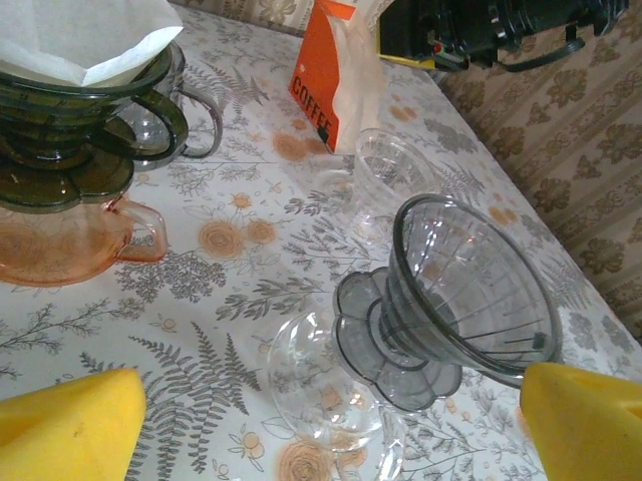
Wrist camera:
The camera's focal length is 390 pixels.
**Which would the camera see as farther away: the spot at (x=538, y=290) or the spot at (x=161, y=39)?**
the spot at (x=538, y=290)

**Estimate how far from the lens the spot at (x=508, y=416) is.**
The spot at (x=508, y=416) sits about 38.7 cm away.

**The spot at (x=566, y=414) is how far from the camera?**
The spot at (x=566, y=414) sits about 7.7 cm away.

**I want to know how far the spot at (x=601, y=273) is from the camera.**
Roughly 68.7 cm.

